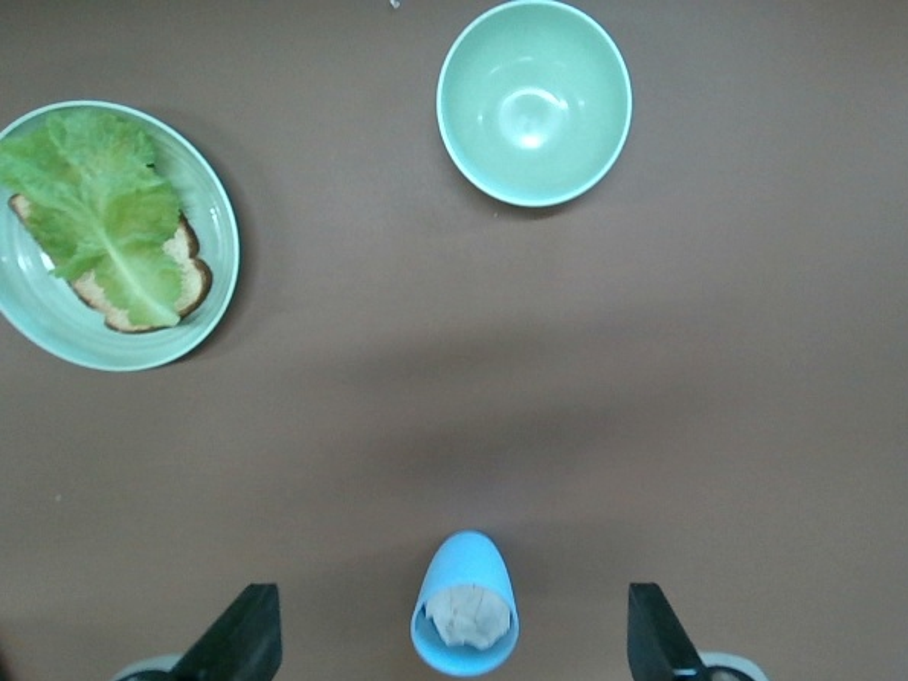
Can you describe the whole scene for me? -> A brown surface is seen from above, with a pale green plate on the left holding bread topped with a lettuce leaf, and an empty bowl of a similar colour near the top. At the bottom, a blue cup lies on its side with something whitish inside it. Two dark gripper fingers reach in from the bottom edge, one on each side of the cup.
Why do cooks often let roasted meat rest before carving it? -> Resting helps the meat hold on to its juices when it is cut.
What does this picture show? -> It shows a robot gripper's view of a brown surface with a plate of bread and lettuce, an empty bowl and a blue cup on its side.
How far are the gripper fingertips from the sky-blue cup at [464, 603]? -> 31.8 cm
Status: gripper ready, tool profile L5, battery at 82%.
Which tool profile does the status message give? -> The tool profile is L5.
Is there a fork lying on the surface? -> No, there is no fork in view.
